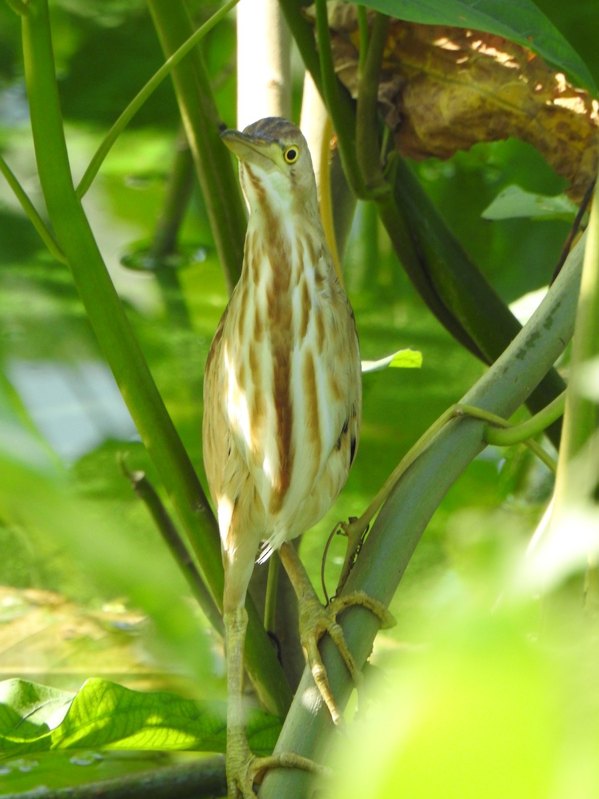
How far off is the green leaf at x=530, y=206 from whoever took this picture? (in cm) Answer: 56.7 centimeters.
